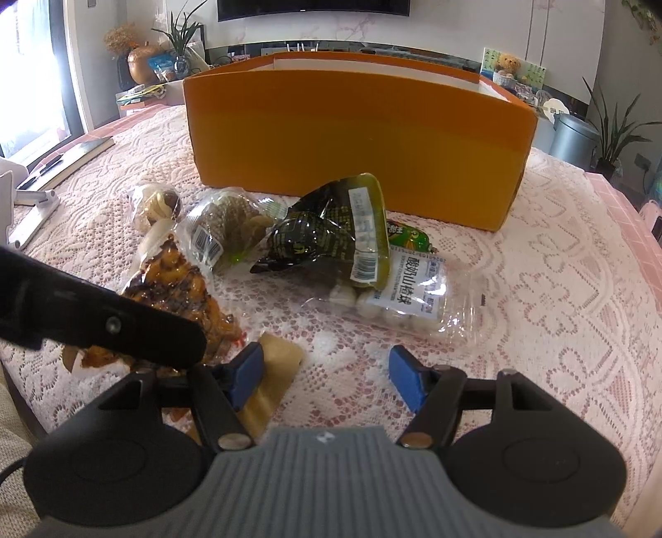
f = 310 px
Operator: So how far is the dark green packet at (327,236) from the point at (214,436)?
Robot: Around 15.0 cm
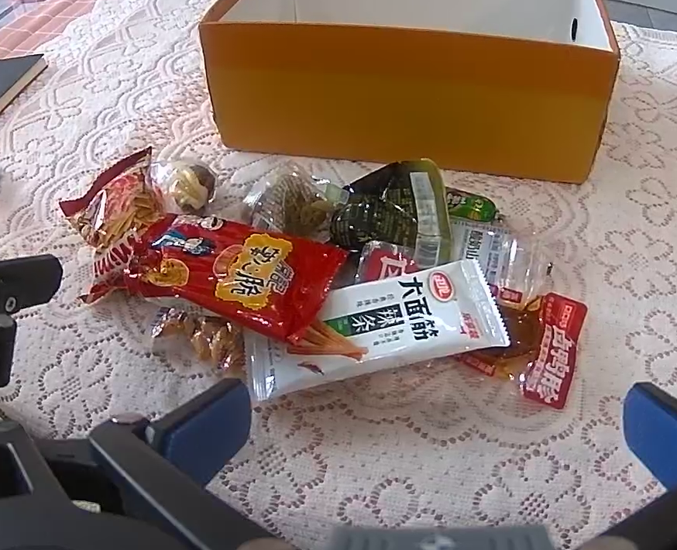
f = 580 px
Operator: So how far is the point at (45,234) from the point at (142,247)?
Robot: Around 16.2 cm
